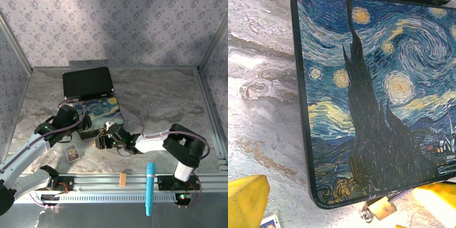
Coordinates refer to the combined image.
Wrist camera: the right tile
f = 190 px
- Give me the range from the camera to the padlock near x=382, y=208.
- 21.5 centimeters or so.
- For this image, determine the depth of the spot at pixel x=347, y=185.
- About 14.3 centimeters from the camera.
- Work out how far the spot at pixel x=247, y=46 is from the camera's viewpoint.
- Approximately 22.4 centimeters.
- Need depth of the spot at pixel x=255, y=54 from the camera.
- The spot at pixel x=255, y=54 sits about 22.5 centimeters away.
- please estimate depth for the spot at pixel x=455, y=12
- About 19.5 centimeters from the camera.
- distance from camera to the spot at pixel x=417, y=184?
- It's roughly 15.7 centimeters from the lens.
